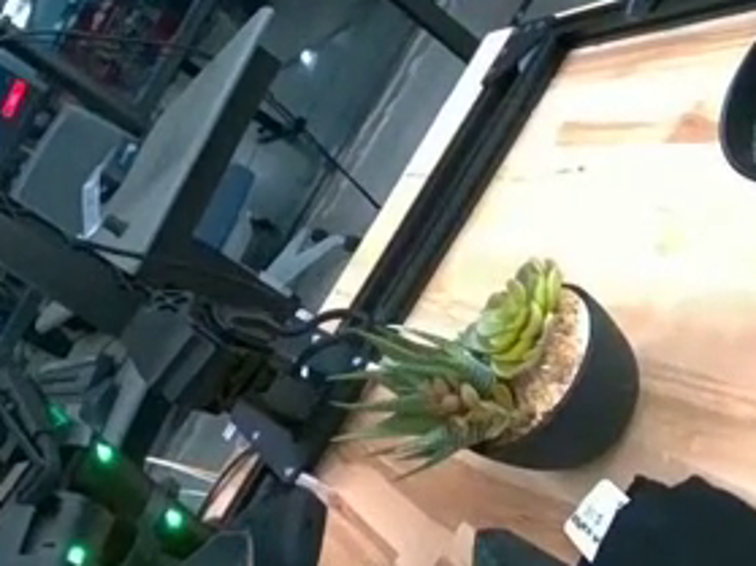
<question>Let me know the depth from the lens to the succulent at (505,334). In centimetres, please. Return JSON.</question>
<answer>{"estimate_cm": 45.9}</answer>
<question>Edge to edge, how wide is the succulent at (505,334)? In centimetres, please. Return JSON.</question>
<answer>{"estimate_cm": 5.6}</answer>
